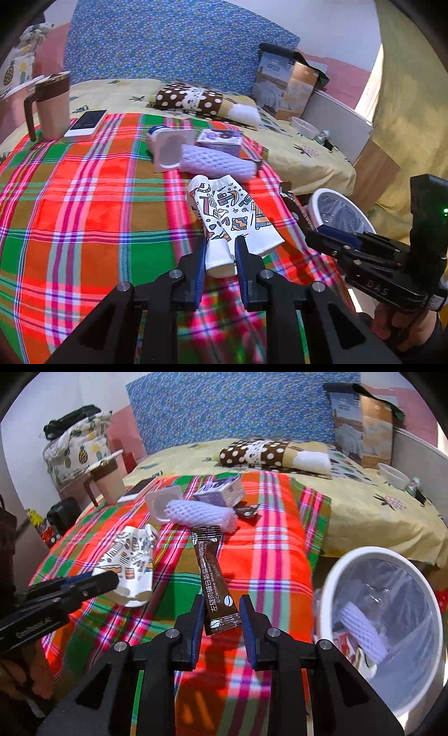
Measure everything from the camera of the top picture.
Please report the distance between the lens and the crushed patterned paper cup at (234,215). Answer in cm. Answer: 14.5 centimetres
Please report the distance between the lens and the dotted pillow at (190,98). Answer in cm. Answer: 62.4 centimetres
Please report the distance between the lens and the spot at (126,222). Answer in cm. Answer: 16.0 centimetres
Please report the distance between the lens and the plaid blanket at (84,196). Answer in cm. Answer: 15.9 centimetres
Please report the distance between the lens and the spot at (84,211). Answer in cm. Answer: 14.8 centimetres
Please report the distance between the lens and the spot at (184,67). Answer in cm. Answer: 101.2 centimetres
